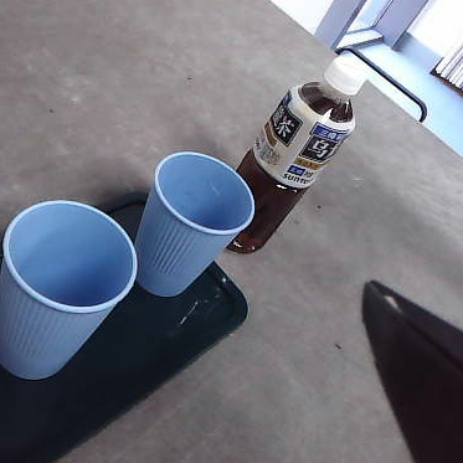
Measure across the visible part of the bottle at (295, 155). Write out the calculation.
Real span ≈ 6.1 cm
Edge pixels: (261, 130), (318, 173)
Apparent span = √((318 − 261)² + (173 − 130)²) = 71 px
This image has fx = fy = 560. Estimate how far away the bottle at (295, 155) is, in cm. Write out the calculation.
Distance = focal length × real span / apparent span = 560 × 6.1 / 71 = 48.1 cm
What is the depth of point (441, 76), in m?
3.435
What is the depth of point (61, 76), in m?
0.662
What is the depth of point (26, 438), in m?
0.364
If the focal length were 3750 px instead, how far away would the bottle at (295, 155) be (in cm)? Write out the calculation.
Distance = focal length × real span / apparent span = 3750 × 6.1 / 71 = 322.2 cm
